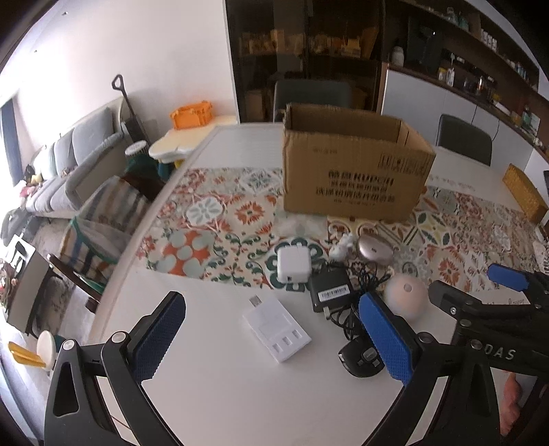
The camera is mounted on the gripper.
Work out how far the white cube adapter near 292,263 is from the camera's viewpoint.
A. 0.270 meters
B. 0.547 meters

A.

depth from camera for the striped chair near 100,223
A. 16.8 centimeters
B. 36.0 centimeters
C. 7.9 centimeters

B.

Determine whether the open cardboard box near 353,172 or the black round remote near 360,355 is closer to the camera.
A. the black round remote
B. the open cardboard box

A.

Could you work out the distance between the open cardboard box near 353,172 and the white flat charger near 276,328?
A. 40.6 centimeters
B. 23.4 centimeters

B.

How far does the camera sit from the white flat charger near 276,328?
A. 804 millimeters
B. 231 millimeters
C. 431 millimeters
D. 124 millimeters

B.

